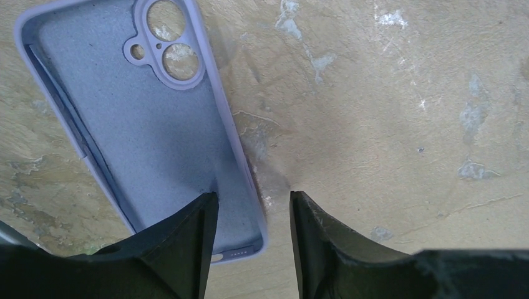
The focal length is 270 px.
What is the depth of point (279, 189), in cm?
15.9
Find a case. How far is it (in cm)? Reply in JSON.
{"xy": [143, 124], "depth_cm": 13.4}
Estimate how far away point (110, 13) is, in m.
0.111
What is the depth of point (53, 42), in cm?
11.5
